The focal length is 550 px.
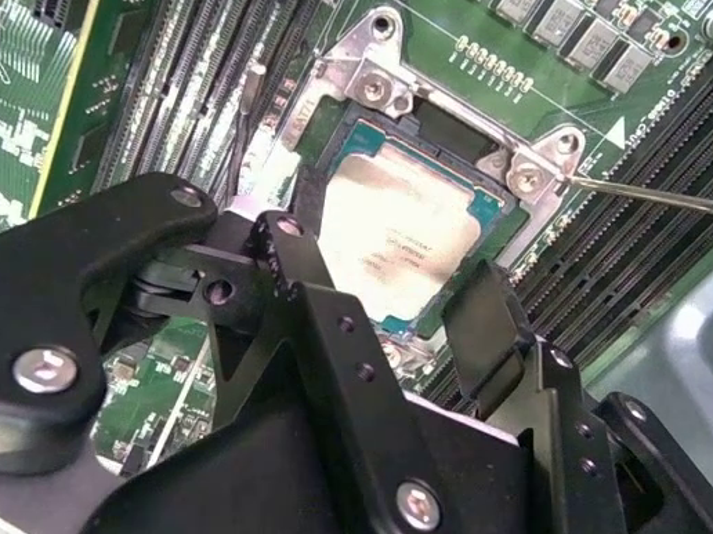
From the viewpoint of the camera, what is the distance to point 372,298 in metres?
0.162

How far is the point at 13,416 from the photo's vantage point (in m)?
0.055

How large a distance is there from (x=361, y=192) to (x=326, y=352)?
7.5 cm

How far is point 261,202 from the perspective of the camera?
150 mm

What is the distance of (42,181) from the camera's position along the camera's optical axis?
0.390 feet

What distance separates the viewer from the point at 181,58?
0.135m

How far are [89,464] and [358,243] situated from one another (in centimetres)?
10.0

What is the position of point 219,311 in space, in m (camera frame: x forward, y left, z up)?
(0.107, 0.027, -0.009)

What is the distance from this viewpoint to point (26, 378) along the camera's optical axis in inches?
2.28

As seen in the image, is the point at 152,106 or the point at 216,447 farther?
the point at 152,106

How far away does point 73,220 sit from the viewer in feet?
0.276

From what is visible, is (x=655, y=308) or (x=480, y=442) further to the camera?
(x=655, y=308)

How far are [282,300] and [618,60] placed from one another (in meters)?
0.098

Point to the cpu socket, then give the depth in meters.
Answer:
[460, 137], 0.142 meters

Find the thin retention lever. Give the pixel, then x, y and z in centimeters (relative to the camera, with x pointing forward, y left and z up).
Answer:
[694,202], at (10.8, -6.8, 1.3)

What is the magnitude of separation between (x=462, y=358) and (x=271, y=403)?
0.238ft

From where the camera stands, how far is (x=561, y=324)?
171 millimetres

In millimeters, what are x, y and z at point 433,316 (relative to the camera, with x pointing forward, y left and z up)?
(172, -24, -16)

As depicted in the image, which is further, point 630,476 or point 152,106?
point 152,106
